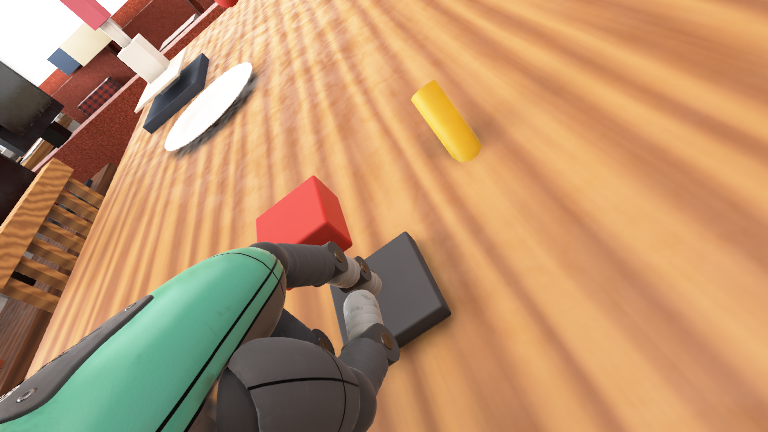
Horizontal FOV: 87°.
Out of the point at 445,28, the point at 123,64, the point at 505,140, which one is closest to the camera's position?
the point at 505,140

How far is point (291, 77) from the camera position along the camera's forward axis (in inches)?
29.23

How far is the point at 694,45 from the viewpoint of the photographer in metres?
0.295

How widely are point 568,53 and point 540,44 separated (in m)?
0.039

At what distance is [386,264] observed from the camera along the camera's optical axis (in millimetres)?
317

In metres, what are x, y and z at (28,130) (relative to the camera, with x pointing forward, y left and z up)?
(2.483, 2.172, 0.522)

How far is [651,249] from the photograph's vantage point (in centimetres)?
23.1

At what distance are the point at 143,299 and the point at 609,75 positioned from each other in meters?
0.352

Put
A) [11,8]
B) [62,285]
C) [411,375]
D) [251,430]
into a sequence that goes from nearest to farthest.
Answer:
[251,430], [411,375], [62,285], [11,8]

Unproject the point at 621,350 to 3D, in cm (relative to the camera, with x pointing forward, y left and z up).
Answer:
(21.1, -12.3, -7.0)

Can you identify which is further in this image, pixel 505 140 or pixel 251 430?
pixel 505 140

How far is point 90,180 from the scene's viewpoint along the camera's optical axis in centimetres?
234.9

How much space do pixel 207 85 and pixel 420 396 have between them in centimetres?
106.1

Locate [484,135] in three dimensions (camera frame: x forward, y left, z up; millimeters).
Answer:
(364, -90, 72)

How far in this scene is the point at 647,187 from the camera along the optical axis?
0.253 m

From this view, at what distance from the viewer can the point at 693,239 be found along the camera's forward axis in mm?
222

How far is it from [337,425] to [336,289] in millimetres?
226

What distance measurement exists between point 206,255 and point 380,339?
1.428 ft

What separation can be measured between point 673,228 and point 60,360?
27.5 cm

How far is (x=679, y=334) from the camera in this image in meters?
0.201

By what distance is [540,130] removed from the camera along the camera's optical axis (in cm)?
33.0

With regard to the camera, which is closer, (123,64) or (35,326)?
(35,326)
